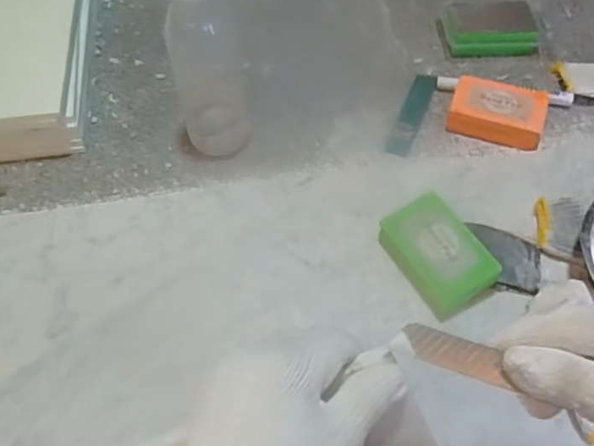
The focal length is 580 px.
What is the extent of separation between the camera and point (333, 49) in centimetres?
69.0

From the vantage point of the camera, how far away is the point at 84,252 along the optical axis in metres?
0.535

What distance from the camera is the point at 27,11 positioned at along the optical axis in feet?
2.081

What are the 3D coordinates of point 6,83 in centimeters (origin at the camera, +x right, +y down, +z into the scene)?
(-29.5, -14.2, 57.6)

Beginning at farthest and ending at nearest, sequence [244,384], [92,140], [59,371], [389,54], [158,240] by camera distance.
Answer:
[389,54]
[92,140]
[158,240]
[59,371]
[244,384]

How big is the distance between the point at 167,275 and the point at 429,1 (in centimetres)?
47.3

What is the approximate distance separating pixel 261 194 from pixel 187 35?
16.4cm

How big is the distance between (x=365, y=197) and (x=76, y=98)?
1.038ft

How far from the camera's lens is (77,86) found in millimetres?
607

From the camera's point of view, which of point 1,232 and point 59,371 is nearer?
point 59,371

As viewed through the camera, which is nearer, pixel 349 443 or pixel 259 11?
pixel 349 443

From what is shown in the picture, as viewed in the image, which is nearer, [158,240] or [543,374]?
[543,374]

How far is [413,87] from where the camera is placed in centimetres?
65.1

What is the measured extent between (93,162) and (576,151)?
0.497m

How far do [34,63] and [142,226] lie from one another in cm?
21.4

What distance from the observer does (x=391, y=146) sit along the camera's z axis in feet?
1.965

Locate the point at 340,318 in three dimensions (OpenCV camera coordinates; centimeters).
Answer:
(3.7, 8.1, 50.7)

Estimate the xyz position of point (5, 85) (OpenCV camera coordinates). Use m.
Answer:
(-0.295, -0.140, 0.575)

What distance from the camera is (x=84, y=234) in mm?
547

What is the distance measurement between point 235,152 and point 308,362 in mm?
352

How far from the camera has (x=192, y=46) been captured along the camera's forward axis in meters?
0.504

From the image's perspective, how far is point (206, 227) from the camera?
55.2 centimetres

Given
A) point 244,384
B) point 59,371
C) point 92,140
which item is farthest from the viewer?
point 92,140
